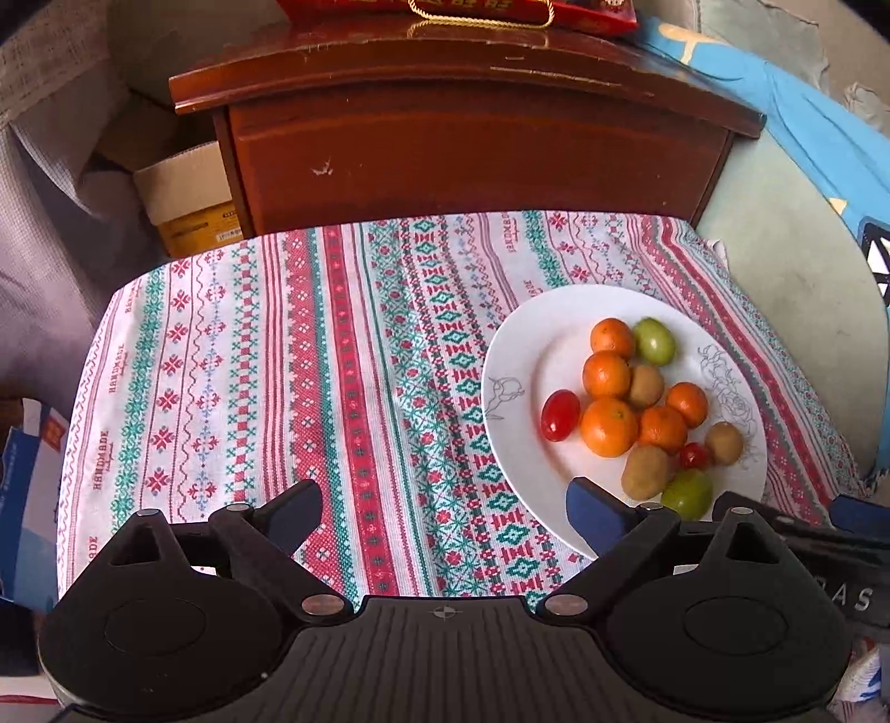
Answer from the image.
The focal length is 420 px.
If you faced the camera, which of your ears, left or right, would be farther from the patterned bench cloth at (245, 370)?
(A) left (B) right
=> (A) left
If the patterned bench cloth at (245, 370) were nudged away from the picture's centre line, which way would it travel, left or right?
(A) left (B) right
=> (A) left
